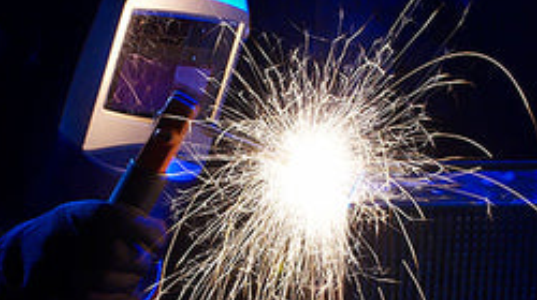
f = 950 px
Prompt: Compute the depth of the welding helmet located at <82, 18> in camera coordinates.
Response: Around 82.8 cm.

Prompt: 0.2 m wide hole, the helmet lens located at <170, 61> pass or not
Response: Yes.

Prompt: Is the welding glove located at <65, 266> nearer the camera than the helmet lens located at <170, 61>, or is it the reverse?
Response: The welding glove.

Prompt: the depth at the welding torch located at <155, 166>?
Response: Around 77.2 cm.

